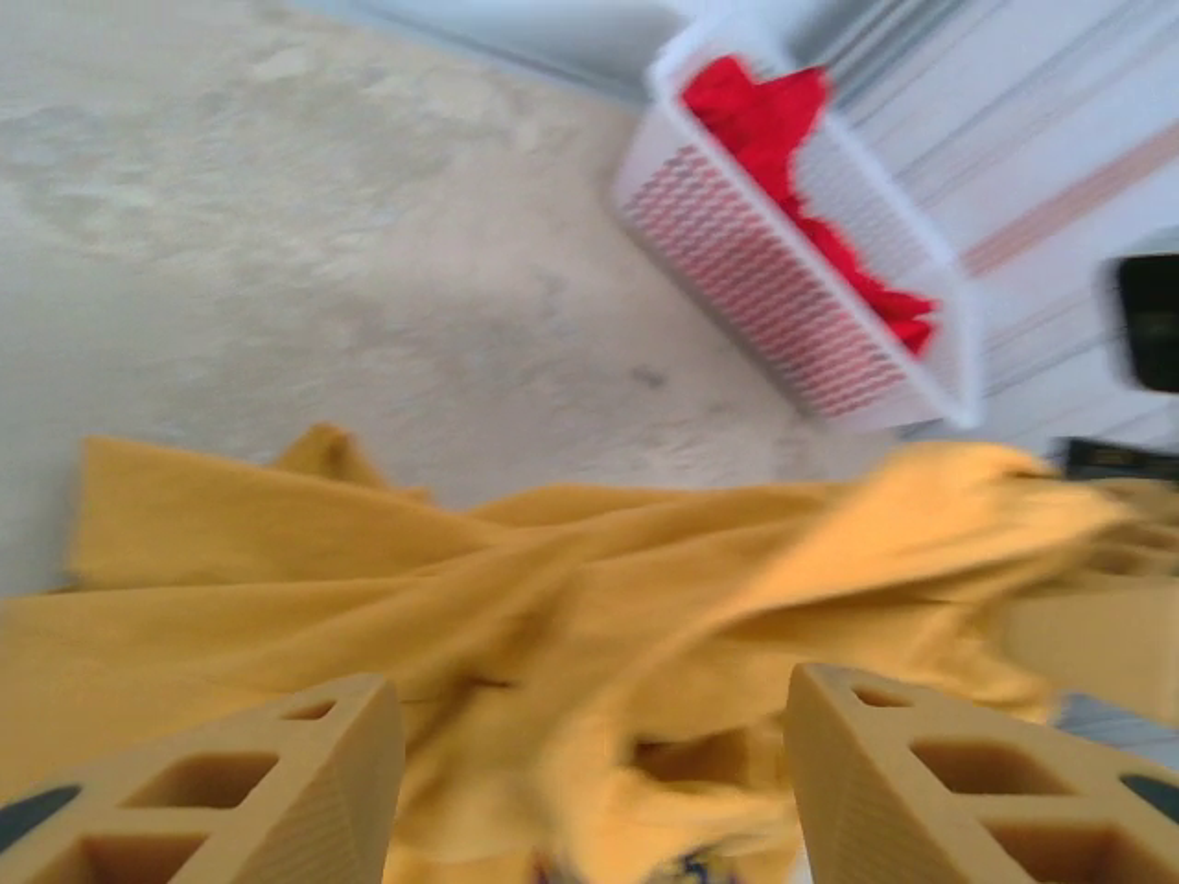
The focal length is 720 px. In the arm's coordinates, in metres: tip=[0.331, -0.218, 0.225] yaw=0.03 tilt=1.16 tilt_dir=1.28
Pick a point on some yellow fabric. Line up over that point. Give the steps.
Yellow fabric: pixel (314, 569)
Spot straight below the gripper: (206, 831)
Offset right in the picture ≈ 0.003 m
Offset up in the picture ≈ 0.077 m
Picture right, in the arm's axes = (cos(yaw), sin(yaw)) = (cos(0.03), sin(0.03)) = (1.000, 0.030)
Picture up, in the arm's axes = (-sin(yaw), cos(yaw)) = (-0.030, 1.000)
Move = offset right · picture right + offset up · picture up = 0.003 · (1.000, 0.030) + 0.077 · (-0.030, 1.000) = (0.001, 0.077) m
New position = tip + move = (0.331, -0.218) + (0.001, 0.077) = (0.332, -0.141) m
Length of the move = √(0.001² + 0.077²) = 0.077 m
Lined up to begin with (within 0.02 m)? 0.077 ≥ 0.02, so no
